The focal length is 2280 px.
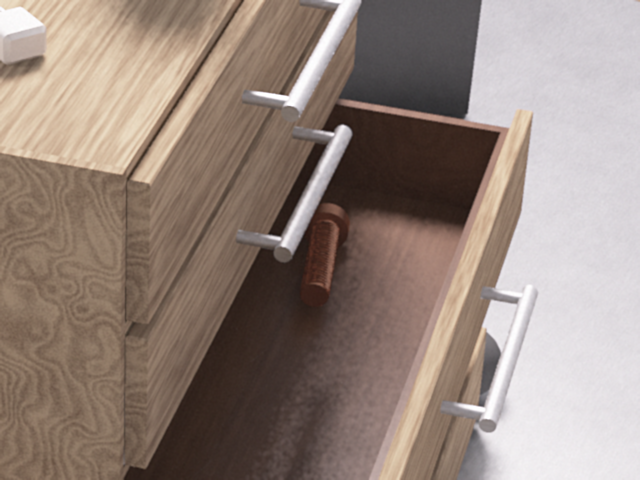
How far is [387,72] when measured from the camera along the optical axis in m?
2.108

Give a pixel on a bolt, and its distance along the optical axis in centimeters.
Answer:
[322,252], 153.4 centimeters

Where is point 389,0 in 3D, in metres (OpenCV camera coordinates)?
(0.063, -0.216, 2.058)

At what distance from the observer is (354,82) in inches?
83.21

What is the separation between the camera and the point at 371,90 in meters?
2.120

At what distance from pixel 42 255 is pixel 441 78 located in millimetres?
1010

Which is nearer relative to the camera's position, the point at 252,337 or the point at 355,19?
the point at 252,337

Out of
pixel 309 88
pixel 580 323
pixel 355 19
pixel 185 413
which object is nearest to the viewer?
pixel 309 88

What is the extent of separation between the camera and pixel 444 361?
134.0 centimetres

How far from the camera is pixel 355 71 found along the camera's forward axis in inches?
82.90

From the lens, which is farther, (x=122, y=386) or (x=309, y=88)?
(x=309, y=88)

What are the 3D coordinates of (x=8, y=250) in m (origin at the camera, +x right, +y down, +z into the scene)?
(-0.158, 0.005, 1.154)

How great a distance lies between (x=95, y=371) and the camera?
3.874ft

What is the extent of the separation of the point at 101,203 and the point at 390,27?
3.225ft

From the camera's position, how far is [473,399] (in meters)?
1.696

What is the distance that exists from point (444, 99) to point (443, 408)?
0.803m

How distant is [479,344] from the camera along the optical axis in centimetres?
168.0

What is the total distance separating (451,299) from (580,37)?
3.174ft
